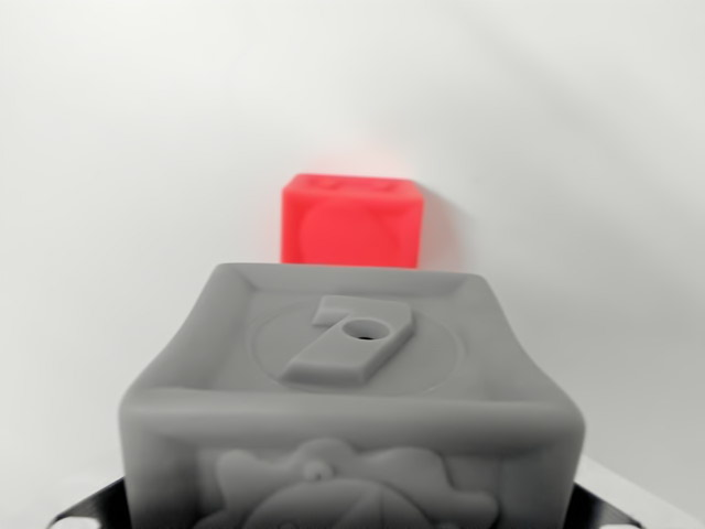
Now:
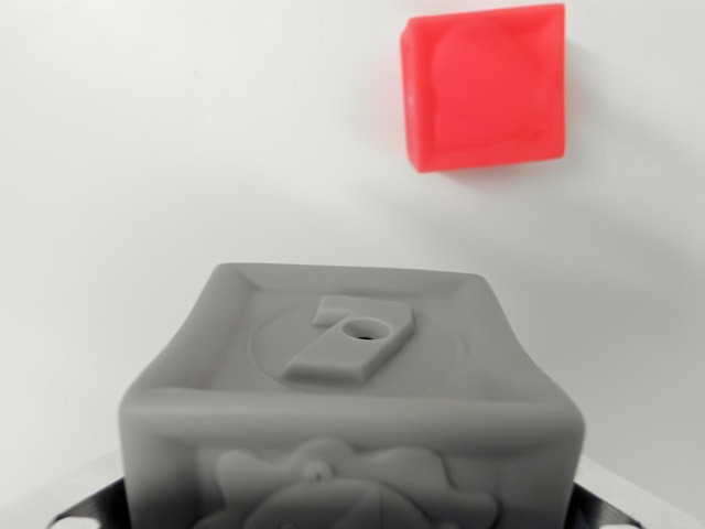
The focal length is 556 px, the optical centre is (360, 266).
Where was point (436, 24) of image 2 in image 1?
[306, 197]
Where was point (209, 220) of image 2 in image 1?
[95, 308]
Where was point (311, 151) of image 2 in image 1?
[201, 260]
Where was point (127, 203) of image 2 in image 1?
[16, 280]
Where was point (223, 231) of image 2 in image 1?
[107, 319]
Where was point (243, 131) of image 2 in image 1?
[138, 233]
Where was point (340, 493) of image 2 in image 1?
moved
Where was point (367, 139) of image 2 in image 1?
[256, 257]
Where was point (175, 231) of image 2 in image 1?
[61, 313]
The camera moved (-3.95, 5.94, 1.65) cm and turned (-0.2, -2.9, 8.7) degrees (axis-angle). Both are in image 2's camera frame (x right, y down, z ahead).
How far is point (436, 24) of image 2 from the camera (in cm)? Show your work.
Same point in image 1: (306, 197)
Lens distortion: small
Without the rotation = (306, 197) rotated by (0.2, 2.9, -8.7) degrees = (324, 202)
Parallax in y = 202 - 24 = 178 px
Pixels from centre = 202 - 266 = -64 px
Depth = (focal length × move down - pixels from centre × move ahead) / parallax = (556 × 5.94 - (-64) × 1.65) / 178 = (3302.64 - (-105.6)) / 178 = 3408.24 / 178 = 19.1 cm
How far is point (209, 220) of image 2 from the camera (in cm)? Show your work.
Same point in image 1: (95, 308)
Lens distortion: small
Without the rotation = (95, 308) rotated by (0.2, 2.9, -8.7) degrees = (138, 342)
Parallax in y = 342 - 220 = 122 px
Pixels from centre = 342 - 266 = 76 px
Depth = (focal length × move down - pixels from centre × move ahead) / parallax = (556 × 5.94 - 76 × 1.65) / 122 = (3302.64 - 125.4) / 122 = 3177.24 / 122 = 26.0 cm
